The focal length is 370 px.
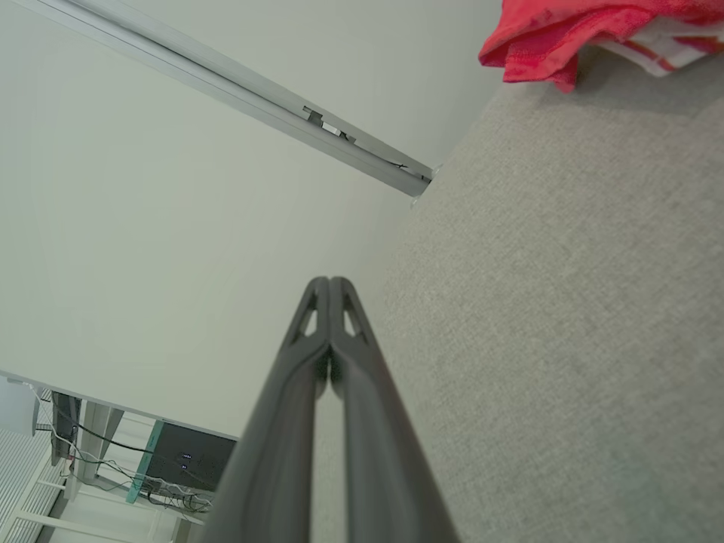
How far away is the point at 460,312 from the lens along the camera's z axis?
25.3cm

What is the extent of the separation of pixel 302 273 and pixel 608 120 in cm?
66.5

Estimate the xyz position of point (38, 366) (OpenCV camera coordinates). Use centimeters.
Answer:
(-92.3, 27.1, 96.5)

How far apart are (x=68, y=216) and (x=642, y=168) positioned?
912 mm

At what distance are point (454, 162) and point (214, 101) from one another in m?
0.446

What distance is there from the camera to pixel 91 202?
69.4 centimetres

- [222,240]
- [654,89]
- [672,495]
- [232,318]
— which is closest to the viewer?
[672,495]

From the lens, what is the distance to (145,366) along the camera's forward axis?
983mm

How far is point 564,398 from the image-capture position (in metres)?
0.170

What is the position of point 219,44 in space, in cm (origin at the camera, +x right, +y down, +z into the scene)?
(-22.2, -35.5, 55.2)

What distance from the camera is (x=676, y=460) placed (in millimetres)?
128

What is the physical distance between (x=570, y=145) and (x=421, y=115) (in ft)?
1.474

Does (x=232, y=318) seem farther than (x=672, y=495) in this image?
Yes

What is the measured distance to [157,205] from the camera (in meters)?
0.704

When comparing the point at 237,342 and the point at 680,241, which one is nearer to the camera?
the point at 680,241

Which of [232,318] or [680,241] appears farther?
[232,318]

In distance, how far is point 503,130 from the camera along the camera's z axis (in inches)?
12.13

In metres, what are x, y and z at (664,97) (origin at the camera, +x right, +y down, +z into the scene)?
(0.147, -0.085, 0.184)

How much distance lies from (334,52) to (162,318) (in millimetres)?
718

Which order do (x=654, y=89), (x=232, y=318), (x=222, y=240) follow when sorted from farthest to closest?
(x=232, y=318) → (x=222, y=240) → (x=654, y=89)

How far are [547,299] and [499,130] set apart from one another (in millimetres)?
180

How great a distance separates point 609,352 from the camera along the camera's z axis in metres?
0.161

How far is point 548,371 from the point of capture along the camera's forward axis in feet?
0.594
